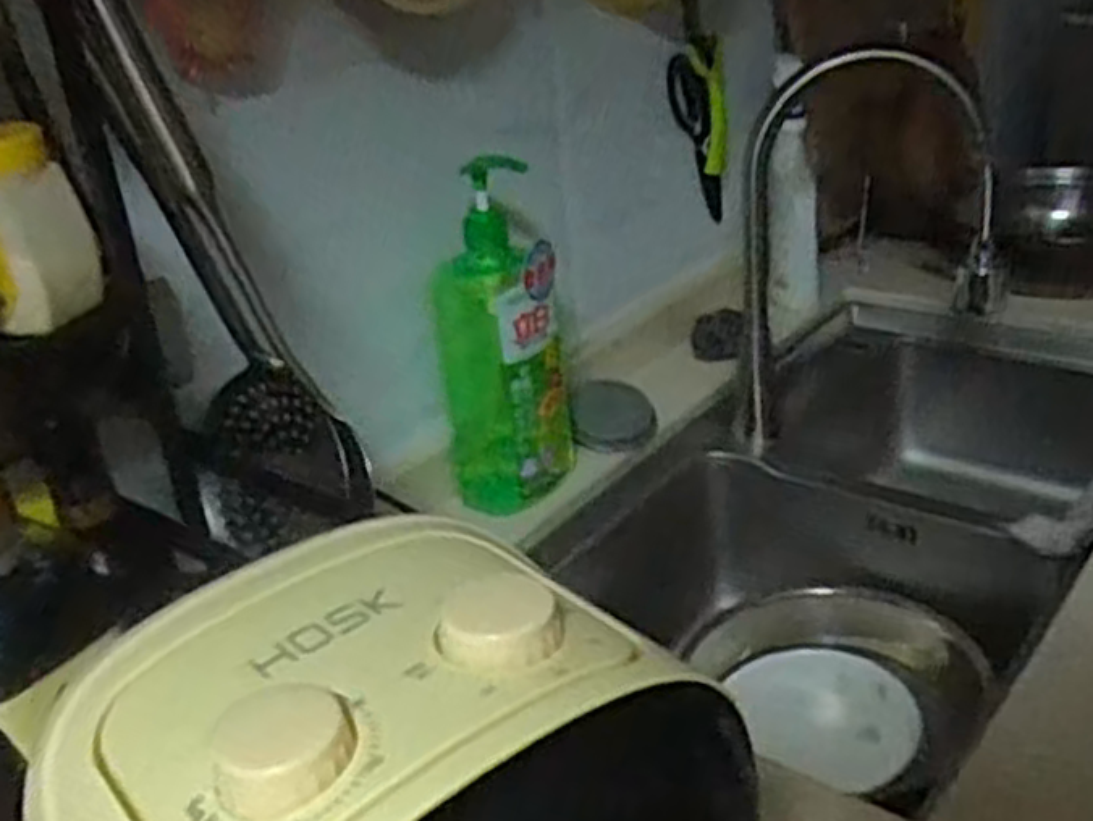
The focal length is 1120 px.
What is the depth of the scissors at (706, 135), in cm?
117.3
